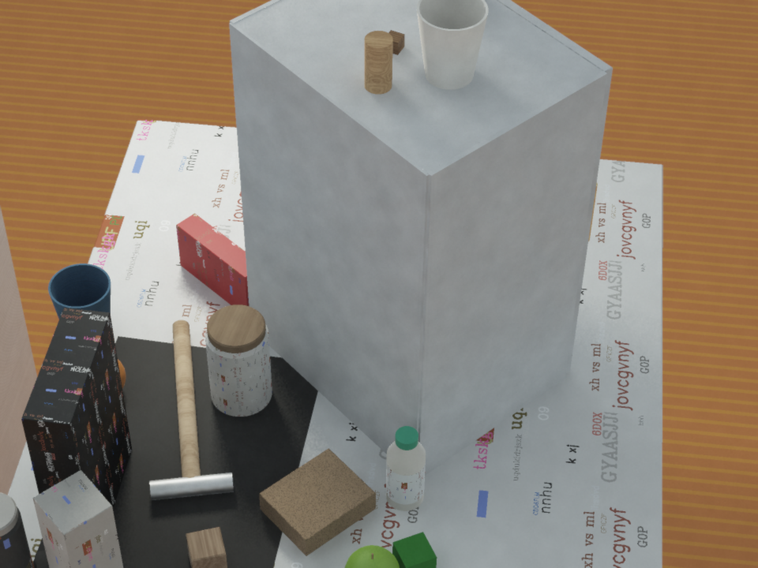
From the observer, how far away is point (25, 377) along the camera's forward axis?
3214mm

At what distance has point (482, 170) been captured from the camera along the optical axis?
1.892 metres

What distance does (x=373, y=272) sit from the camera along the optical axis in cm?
203.5

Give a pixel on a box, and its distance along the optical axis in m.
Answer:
[317,502], 2.156 m

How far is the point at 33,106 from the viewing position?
4096mm

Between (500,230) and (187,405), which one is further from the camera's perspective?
(187,405)

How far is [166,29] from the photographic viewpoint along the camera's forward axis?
14.174ft

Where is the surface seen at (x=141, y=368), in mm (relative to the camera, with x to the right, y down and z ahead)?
(-342, 123, 2363)

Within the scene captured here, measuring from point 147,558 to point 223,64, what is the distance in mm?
2283

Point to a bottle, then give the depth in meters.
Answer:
(405, 470), 2.129 meters

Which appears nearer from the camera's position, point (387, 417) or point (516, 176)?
point (516, 176)

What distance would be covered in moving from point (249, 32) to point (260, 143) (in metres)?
0.163

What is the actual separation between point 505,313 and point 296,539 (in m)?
0.402

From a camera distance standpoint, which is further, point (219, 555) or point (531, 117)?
point (219, 555)

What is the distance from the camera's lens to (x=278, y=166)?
2099 millimetres

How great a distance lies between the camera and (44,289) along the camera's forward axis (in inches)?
143.97

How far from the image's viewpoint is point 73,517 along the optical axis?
6.348ft

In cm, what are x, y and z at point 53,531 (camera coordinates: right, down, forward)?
(-38.8, 29.5, 195.1)

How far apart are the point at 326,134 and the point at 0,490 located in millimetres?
1448
